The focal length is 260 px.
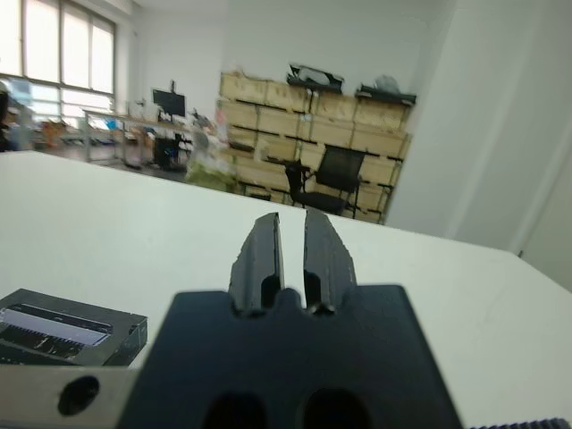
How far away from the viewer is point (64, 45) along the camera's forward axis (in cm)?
354.6

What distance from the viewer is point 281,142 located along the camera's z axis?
2895 millimetres

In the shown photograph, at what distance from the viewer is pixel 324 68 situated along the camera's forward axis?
2.983 m

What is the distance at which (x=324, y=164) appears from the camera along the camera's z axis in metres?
2.592

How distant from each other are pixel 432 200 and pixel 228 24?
2995mm

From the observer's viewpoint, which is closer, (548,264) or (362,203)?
(548,264)

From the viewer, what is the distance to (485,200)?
2359 millimetres

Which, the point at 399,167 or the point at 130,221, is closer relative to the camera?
the point at 130,221

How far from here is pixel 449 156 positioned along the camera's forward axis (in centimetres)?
239.9

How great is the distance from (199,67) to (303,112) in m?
1.749

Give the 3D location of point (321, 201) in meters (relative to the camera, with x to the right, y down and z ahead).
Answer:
(0.238, -0.254, 2.415)

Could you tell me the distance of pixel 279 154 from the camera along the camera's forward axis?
2.921 m

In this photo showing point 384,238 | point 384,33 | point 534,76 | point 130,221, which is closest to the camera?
point 130,221

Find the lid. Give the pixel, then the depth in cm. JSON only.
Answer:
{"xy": [72, 328], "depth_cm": 18.8}

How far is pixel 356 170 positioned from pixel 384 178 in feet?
1.585

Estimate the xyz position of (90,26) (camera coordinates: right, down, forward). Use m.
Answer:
(-3.031, -3.012, 3.796)

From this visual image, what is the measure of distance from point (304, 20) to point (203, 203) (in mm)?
3207

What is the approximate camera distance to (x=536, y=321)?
0.376m
